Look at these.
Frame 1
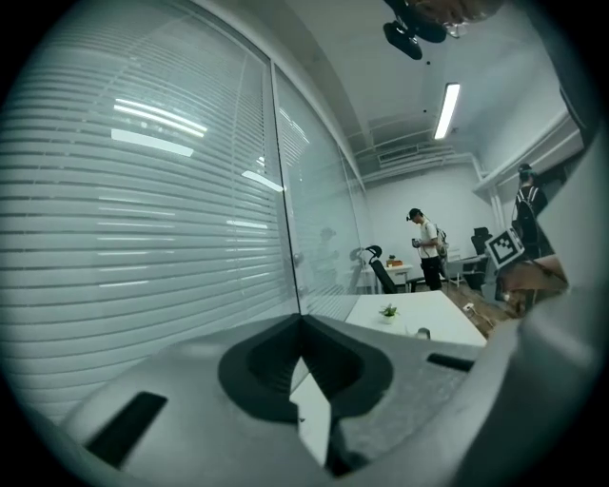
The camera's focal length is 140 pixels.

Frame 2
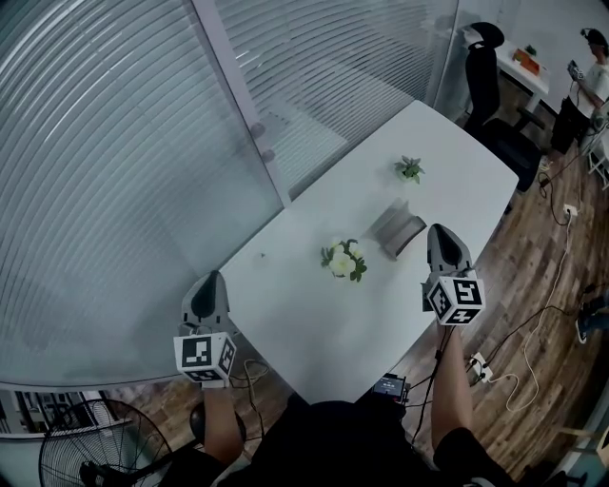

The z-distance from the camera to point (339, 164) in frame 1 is 4.1 ft.
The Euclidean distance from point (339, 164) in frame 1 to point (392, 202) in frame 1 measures 8.0 ft.
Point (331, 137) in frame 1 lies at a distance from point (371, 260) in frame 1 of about 4.6 ft.
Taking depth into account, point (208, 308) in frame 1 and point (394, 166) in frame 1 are 11.8 ft apart.
